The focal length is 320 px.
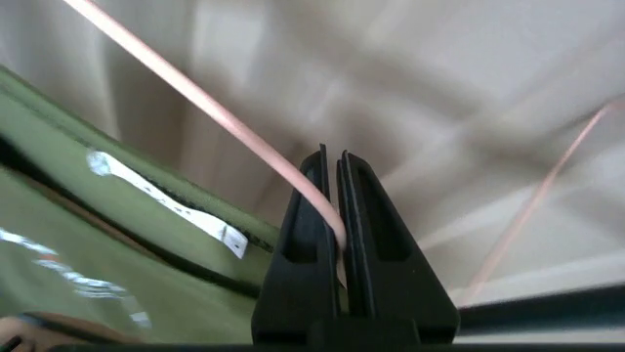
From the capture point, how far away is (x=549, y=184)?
408mm

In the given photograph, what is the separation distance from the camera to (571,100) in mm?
303

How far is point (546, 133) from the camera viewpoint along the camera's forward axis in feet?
1.13

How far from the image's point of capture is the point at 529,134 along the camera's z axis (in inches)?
13.75

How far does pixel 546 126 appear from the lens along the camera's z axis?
33.6 centimetres
